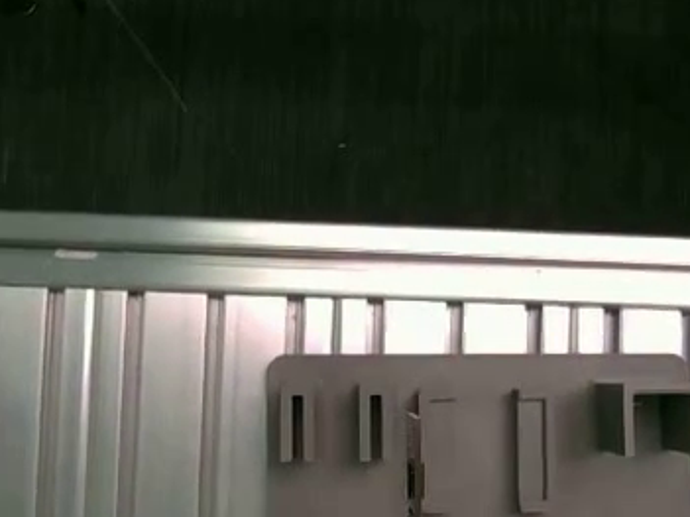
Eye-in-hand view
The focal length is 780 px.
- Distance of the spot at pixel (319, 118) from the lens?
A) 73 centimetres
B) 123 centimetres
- B
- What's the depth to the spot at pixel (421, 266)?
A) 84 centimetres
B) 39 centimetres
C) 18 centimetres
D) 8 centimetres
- B
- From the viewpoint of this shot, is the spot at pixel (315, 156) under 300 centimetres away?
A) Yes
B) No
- A
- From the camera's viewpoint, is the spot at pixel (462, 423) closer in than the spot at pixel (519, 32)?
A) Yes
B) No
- A
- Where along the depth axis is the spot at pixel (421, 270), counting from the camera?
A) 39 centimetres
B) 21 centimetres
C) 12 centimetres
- A
